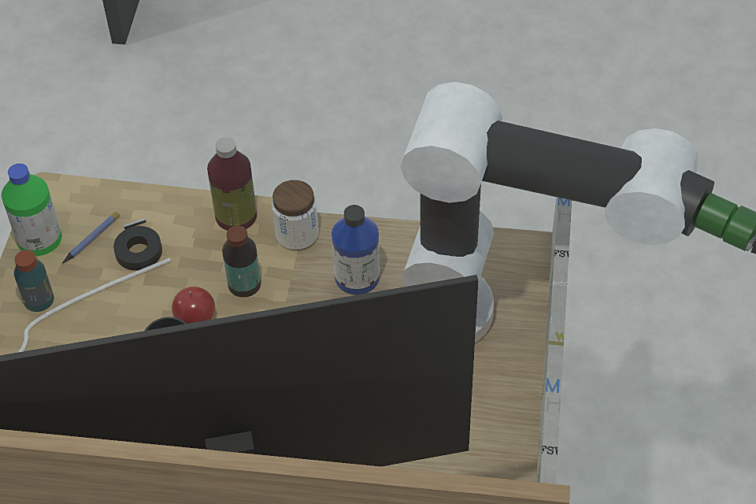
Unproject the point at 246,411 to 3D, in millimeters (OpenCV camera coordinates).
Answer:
(-153, 185, 1734)

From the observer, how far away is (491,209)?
344.6 cm

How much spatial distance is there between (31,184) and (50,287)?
0.504 ft

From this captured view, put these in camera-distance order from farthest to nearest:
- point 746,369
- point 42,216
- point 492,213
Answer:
point 492,213 → point 746,369 → point 42,216

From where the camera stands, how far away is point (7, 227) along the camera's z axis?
135.49 inches

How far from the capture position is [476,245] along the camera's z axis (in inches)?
80.92

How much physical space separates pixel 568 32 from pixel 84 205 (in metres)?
1.797

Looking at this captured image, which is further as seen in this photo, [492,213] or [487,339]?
[492,213]

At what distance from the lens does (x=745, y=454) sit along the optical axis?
9.972 ft

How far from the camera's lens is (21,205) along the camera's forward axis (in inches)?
86.54

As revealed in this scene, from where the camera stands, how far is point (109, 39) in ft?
12.512

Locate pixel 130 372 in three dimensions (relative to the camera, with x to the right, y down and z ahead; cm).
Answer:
(-27.0, 13.2, 162.8)

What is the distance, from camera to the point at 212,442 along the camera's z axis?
1.757 m

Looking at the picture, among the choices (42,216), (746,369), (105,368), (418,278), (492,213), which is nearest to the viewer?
(105,368)

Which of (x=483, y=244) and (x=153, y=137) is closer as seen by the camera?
(x=483, y=244)

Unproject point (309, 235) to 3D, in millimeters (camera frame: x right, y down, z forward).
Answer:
(-104, -26, 2262)

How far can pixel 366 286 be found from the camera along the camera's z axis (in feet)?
7.282

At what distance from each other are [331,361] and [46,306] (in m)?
0.696

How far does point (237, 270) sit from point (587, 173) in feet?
1.837

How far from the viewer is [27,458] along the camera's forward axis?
1.569m

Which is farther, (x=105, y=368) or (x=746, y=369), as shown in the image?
(x=746, y=369)

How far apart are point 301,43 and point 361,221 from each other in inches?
68.41

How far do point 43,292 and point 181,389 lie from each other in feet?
1.965
